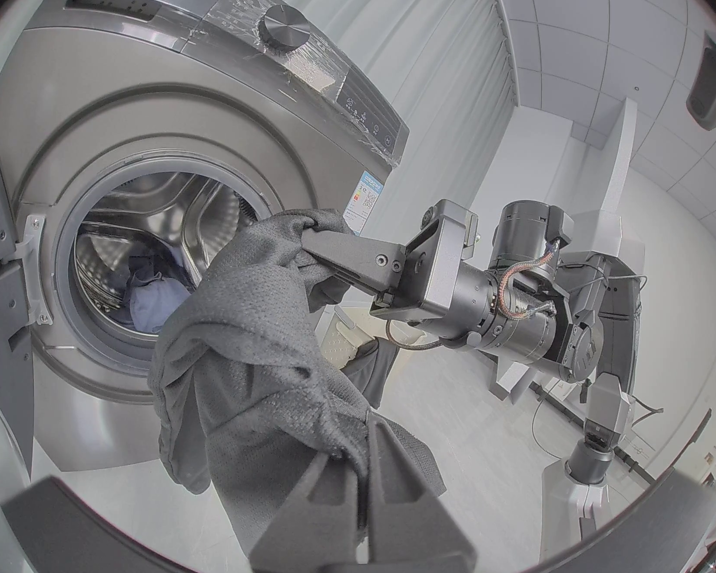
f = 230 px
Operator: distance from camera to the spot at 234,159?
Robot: 0.23m
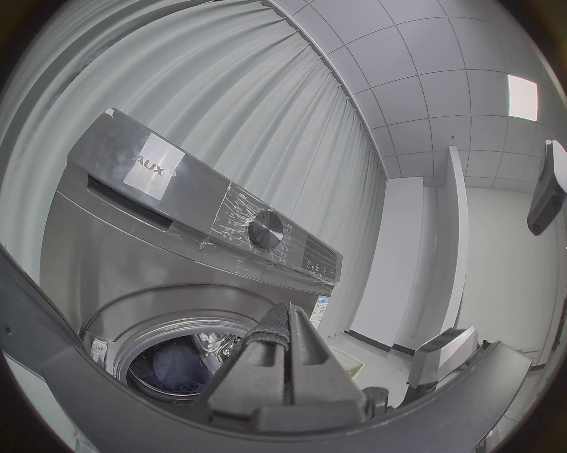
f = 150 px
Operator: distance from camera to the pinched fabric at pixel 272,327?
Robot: 0.06m
